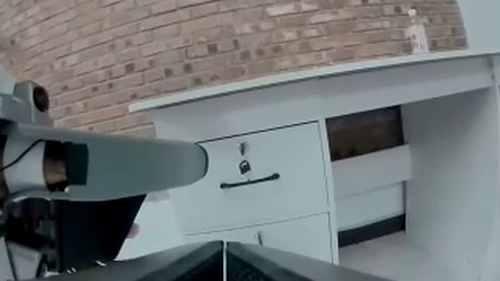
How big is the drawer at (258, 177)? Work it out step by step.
True span ≈ 30.4 cm
Edges: (172, 192), (323, 167)
Span in pixels = √((323 − 172)² + (192 − 167)²) = 153 px
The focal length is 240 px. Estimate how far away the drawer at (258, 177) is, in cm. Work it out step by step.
Depth = focal length × true span ÷ span in pixels = 240 × 30.4 ÷ 153 = 47.7 cm
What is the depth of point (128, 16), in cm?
97.0
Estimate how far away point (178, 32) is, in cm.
96.9
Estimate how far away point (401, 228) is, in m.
0.940
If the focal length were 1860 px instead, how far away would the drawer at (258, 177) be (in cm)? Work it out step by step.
Depth = focal length × true span ÷ span in pixels = 1860 × 30.4 ÷ 153 = 369.6 cm
